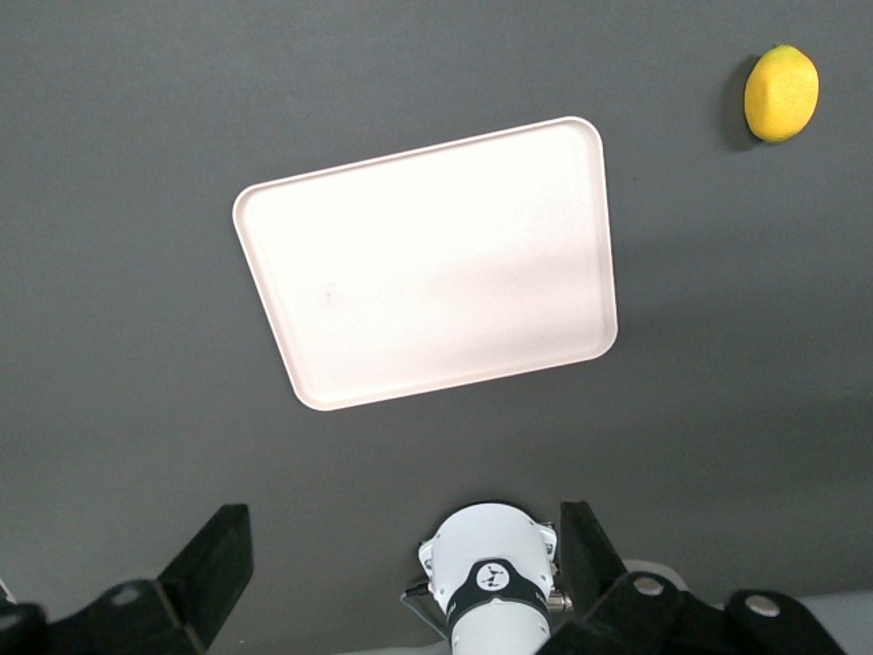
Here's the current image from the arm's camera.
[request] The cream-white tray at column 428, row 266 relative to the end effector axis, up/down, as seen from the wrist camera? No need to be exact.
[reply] up by 2 in
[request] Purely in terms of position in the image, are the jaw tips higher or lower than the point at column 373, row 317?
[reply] lower
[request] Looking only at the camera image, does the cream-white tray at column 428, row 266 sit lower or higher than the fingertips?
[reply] higher
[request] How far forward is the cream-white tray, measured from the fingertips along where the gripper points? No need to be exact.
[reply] 16 in
